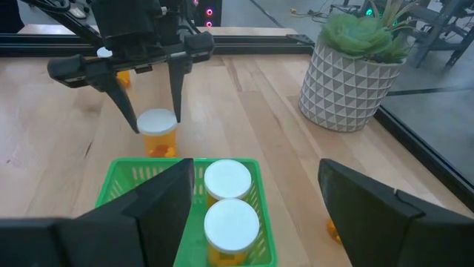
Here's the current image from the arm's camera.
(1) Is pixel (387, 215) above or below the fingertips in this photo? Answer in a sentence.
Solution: In the photo, pixel (387, 215) is below the fingertips.
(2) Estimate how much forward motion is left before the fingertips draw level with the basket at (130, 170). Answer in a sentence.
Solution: It's 12.5 cm.
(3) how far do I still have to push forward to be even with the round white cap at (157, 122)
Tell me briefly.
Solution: About 17.3 cm along the axis.
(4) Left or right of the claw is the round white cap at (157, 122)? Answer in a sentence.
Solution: That's left.
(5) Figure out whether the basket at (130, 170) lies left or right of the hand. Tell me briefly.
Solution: Left.
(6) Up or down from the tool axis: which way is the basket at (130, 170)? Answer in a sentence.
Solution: In the gripper's own frame, pointing straight at the basket at (130, 170) requires the gripper to move down.
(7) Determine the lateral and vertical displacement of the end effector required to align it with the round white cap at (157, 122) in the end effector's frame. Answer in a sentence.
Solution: Move the gripper 10.2 cm to the left and 3.2 cm down.
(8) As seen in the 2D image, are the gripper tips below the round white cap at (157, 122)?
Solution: Yes.
